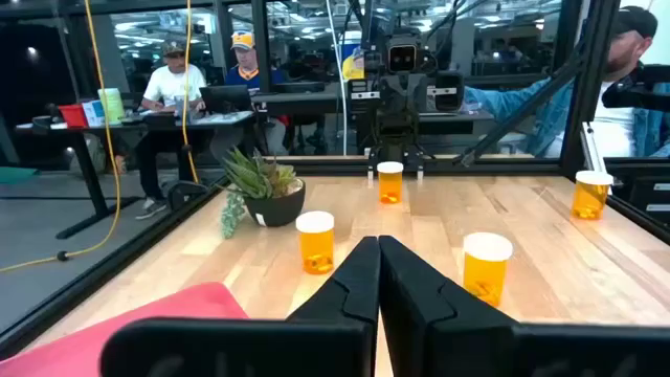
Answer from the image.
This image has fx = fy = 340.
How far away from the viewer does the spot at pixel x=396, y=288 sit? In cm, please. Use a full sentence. The z-distance from the camera to the spot at pixel x=396, y=288 is 7.9 cm.
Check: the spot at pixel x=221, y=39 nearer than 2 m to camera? No.
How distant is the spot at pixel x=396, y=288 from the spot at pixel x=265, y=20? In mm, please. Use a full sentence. The distance separating the spot at pixel x=265, y=20 and the spot at pixel x=396, y=288 is roughly 1171 mm.
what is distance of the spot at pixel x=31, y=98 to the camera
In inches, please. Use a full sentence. The distance from the camera to the spot at pixel x=31, y=98 is 135.3 in.
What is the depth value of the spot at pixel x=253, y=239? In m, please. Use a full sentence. Relative to the camera, the spot at pixel x=253, y=239 sits at a depth of 0.504 m.
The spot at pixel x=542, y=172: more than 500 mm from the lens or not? Yes.
